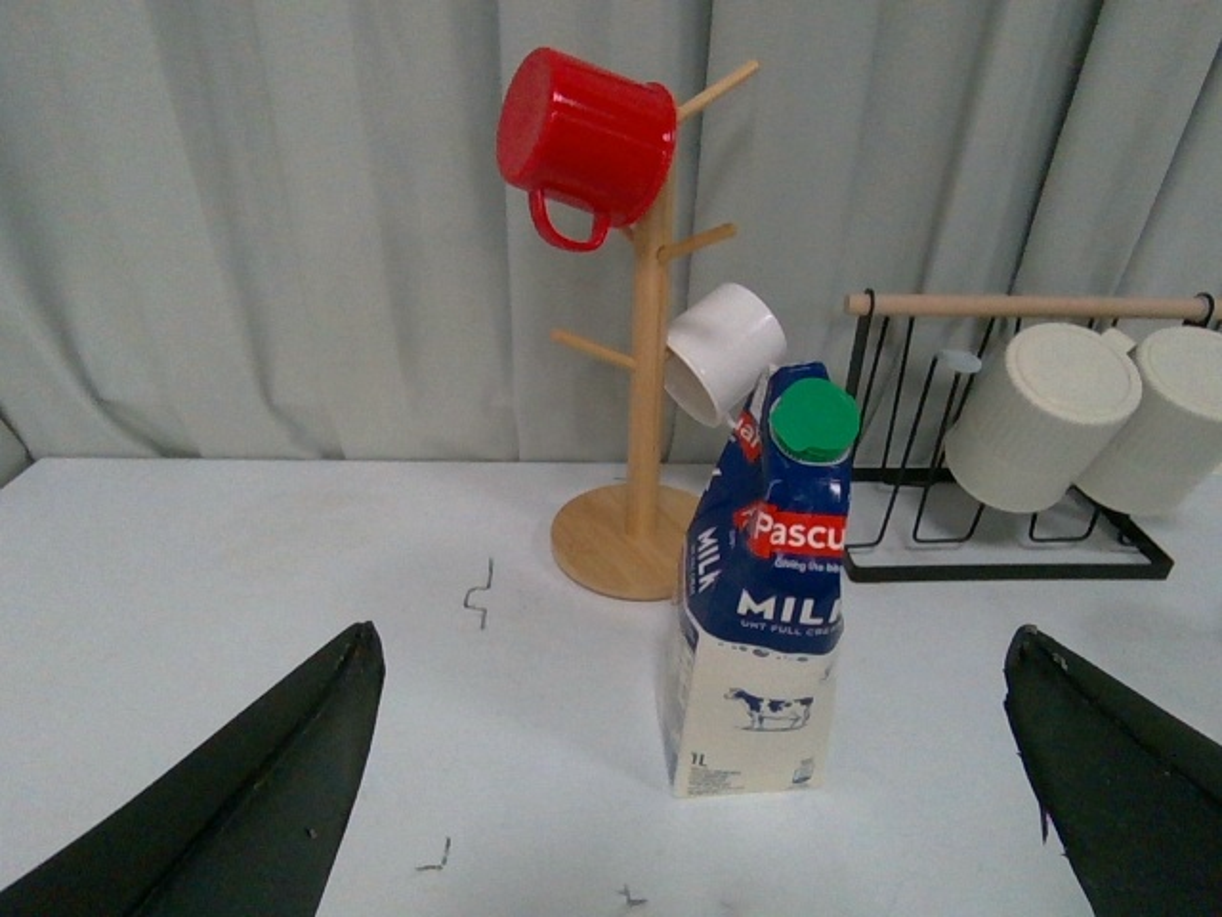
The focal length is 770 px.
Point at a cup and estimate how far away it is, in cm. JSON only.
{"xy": [728, 339], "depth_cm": 46.7}
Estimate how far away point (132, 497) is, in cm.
58.7
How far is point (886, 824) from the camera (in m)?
0.360
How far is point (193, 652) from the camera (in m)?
0.449
